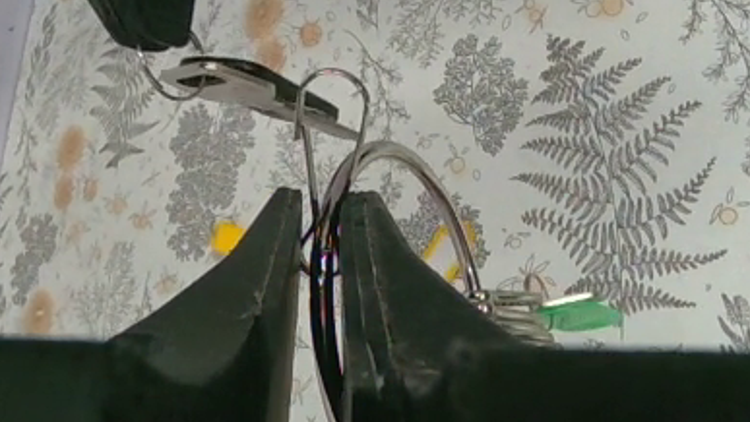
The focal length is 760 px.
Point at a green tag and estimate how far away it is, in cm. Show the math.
Position in the image: (584, 314)
Opposite edges: (544, 320), (621, 311)
Span in pixels = √((621 − 544)² + (320 − 311)²) = 78 px
Real span ≈ 3.6 cm
Depth = focal length × real span / span in pixels = 760 × 3.6 / 78 = 35.1 cm
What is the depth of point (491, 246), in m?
0.41
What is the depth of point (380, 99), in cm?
48.0
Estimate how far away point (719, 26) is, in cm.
36.6
